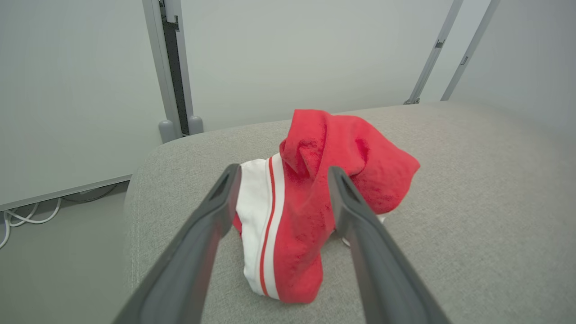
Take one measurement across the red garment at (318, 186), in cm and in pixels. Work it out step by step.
Actual size ≈ 16.6 cm
Endpoints: (243, 270), (372, 126)
Size in the image = √((372 − 243)² + (270 − 126)²) = 193 px
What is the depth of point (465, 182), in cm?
32.5
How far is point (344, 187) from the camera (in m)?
0.089
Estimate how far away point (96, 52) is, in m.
0.459
